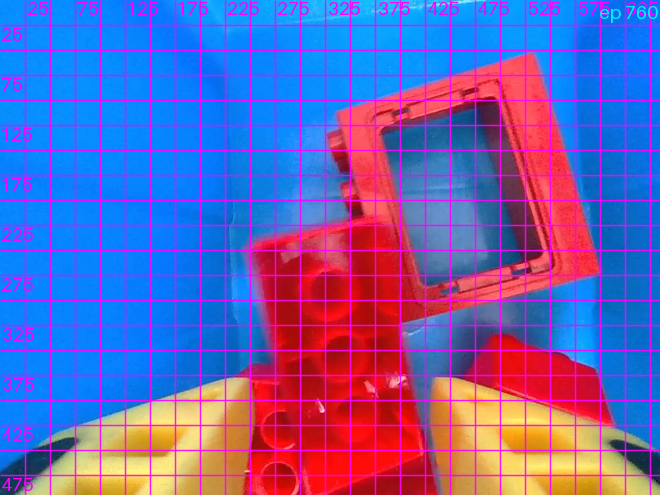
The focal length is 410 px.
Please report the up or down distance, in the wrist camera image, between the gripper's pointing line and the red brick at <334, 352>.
up by 0.8 cm
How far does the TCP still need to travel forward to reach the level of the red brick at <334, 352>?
0.7 cm
